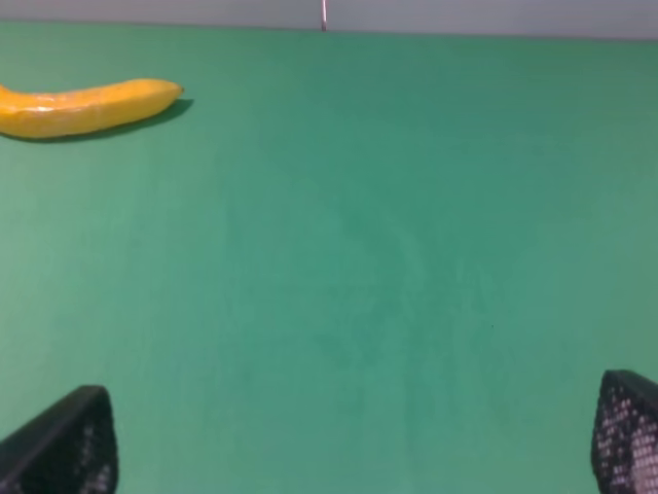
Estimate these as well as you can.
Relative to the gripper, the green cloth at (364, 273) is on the right.
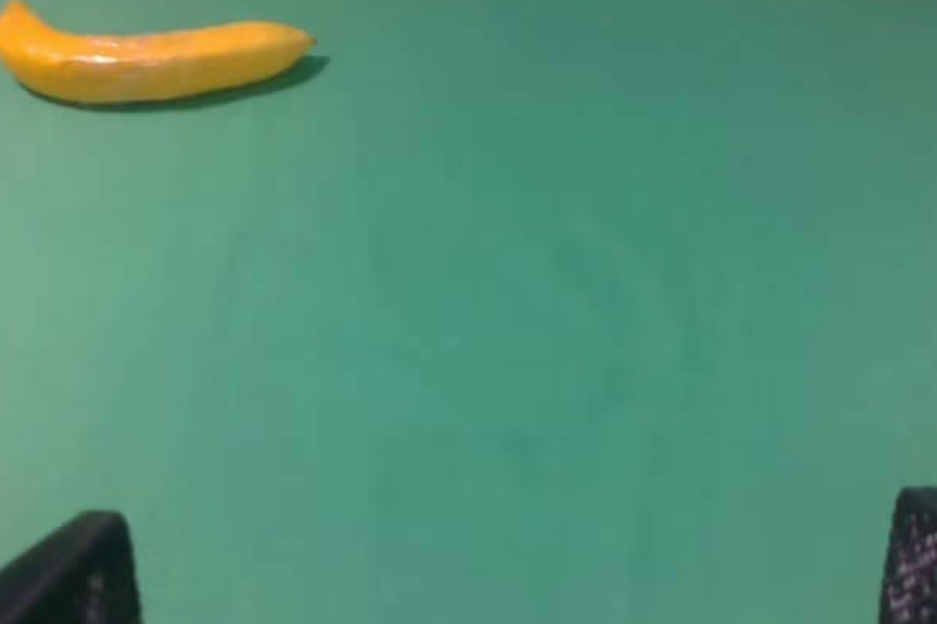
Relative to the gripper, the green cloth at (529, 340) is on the right.
